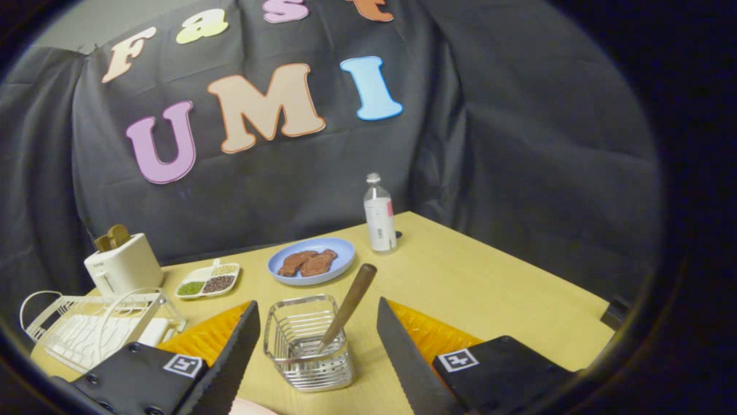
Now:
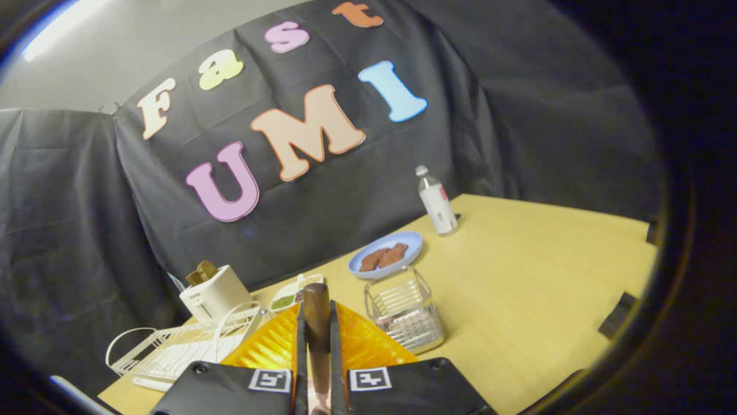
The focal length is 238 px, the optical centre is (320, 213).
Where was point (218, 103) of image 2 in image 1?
[186, 58]
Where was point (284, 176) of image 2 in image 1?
[226, 147]
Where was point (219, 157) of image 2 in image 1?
[165, 113]
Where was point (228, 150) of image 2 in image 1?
[176, 108]
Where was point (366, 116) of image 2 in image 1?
[333, 106]
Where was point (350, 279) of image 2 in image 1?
[267, 279]
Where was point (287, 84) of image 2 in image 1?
[263, 54]
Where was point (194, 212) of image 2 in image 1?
[125, 167]
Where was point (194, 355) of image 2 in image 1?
[93, 332]
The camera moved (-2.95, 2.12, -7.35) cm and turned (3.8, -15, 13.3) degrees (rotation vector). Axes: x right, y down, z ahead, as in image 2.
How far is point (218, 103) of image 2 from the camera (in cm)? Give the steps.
In image 1: (186, 58)
Lens distortion: too large to triangulate
Estimated depth ≈ 87.2 cm
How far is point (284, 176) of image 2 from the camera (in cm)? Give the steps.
In image 1: (226, 147)
Lens distortion: too large to triangulate
Estimated depth ≈ 90.0 cm
